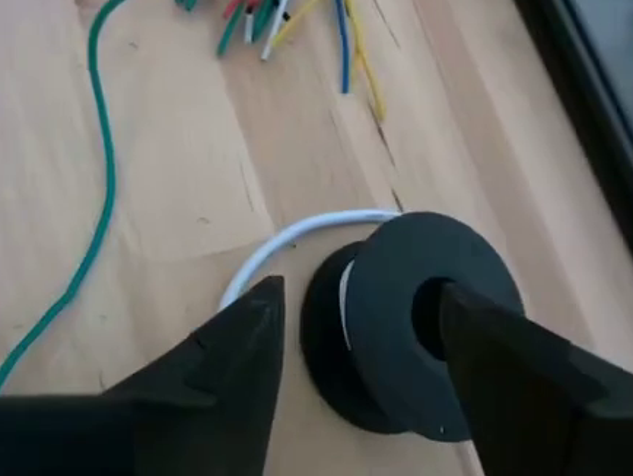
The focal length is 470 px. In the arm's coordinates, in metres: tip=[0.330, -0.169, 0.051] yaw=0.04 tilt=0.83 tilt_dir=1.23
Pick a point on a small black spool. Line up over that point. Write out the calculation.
Small black spool: at (379, 374)
Spot straight below the gripper: (329, 316)
Error right in the image ≈ 0.014 m
Error up in the image ≈ -0.016 m
Image right, in the arm's axes = (cos(yaw), sin(yaw)) = (cos(0.04), sin(0.04)) = (0.999, 0.040)
Image up, in the arm's axes = (-sin(yaw), cos(yaw)) = (-0.040, 0.999)
Move = error right × image right + error up × image up = 0.014 × (0.999, 0.040) + (-0.016) × (-0.040, 0.999) = (0.015, -0.015) m
New position = tip + move = (0.330, -0.169) + (0.015, -0.015) = (0.345, -0.184) m
Distance to move = √(0.015² + (-0.015)²) = 0.021 m
Already lined up (within 0.02 m)? 0.021 ≥ 0.02, so no
